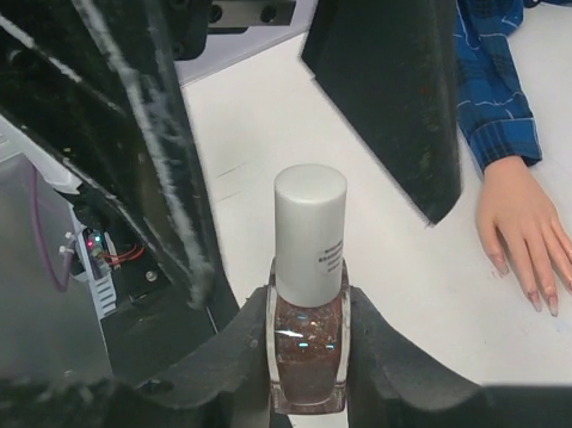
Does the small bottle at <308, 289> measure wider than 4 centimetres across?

Nope

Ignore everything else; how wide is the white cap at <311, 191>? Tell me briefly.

I'd put it at 1.5 centimetres.

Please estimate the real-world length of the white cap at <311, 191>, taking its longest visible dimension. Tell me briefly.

close to 3.3 centimetres

